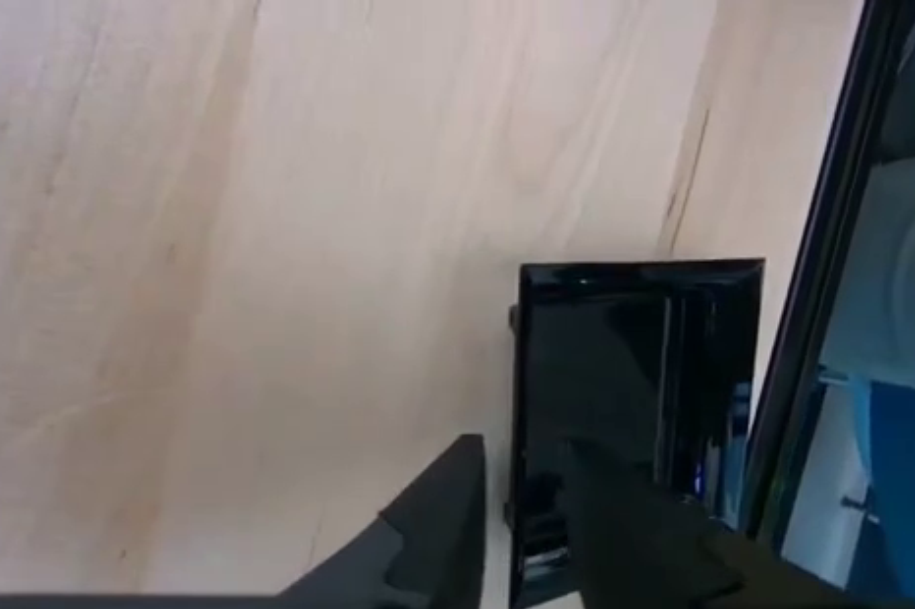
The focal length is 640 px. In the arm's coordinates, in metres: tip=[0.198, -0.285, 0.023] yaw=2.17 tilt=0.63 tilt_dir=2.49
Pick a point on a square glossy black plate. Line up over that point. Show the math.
Square glossy black plate: at (633, 374)
Where the gripper would land: (528, 467)
Offset right in the picture: about 0.020 m
Offset up in the picture: about 0.015 m
Picture right, in the arm's axes = (cos(yaw), sin(yaw)) = (cos(2.17), sin(2.17)) = (-0.564, 0.826)
Picture up, in the arm's axes = (-sin(yaw), cos(yaw)) = (-0.826, -0.564)
Move = offset right * picture right + offset up * picture up = 0.020 * (-0.564, 0.826) + 0.015 * (-0.826, -0.564) = (-0.024, 0.008) m
New position = tip + move = (0.198, -0.285) + (-0.024, 0.008) = (0.174, -0.277) m
Distance to move = sqrt((-0.024)^2 + 0.008^2) = 0.025 m
Already lined up (within 0.02 m)? 0.025 >= 0.02, so no
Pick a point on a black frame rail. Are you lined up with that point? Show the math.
Black frame rail: at (827, 256)
Where the gripper would land: (528, 467)
Offset right in the picture: about 0.106 m
Offset up in the picture: about 0.037 m
Picture right, in the arm's axes = (cos(yaw), sin(yaw)) = (cos(2.17), sin(2.17)) = (-0.564, 0.826)
Picture up, in the arm's axes = (-sin(yaw), cos(yaw)) = (-0.826, -0.564)
Move = offset right * picture right + offset up * picture up = 0.106 * (-0.564, 0.826) + 0.037 * (-0.826, -0.564) = (-0.090, 0.067) m
New position = tip + move = (0.198, -0.285) + (-0.090, 0.067) = (0.108, -0.218) m
Distance to move = sqrt((-0.090)^2 + 0.067^2) = 0.112 m
Lined up (within 0.02 m)? 0.112 >= 0.02, so no
